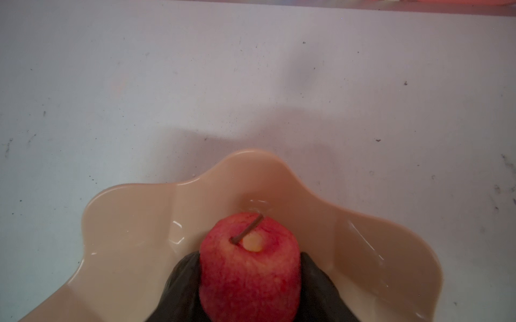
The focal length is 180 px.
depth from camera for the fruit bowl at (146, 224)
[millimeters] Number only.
128
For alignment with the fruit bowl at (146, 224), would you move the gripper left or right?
left
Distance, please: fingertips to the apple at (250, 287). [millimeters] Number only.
22
